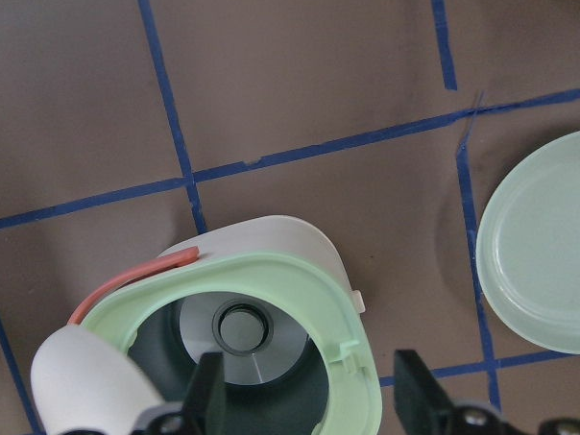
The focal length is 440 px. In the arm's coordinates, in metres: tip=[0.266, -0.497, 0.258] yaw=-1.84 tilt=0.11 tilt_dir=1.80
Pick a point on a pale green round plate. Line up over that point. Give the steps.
Pale green round plate: pixel (527, 253)
Going straight down, the gripper lands at: (312, 295)
Gap right in the image ≈ 0.188 m
Gap up in the image ≈ -0.016 m, after correcting for the viewing angle (in raw pixels, the point is above the landing spot)
Image right, in the arm's axes = (cos(yaw), sin(yaw)) = (cos(-1.84), sin(-1.84)) = (-0.266, -0.964)
Image up, in the arm's axes = (-sin(yaw), cos(yaw)) = (0.964, -0.266)
Move = gap right * image right + gap up * image up = 0.188 * (-0.266, -0.964) + (-0.016) * (0.964, -0.266) = (-0.065, -0.177) m
Goal = tip + move = (0.266, -0.497) + (-0.065, -0.177) = (0.201, -0.674) m
Length of the move = sqrt((-0.065)^2 + (-0.177)^2) = 0.189 m
Already lined up (within 0.02 m)? 0.189 >= 0.02, so no
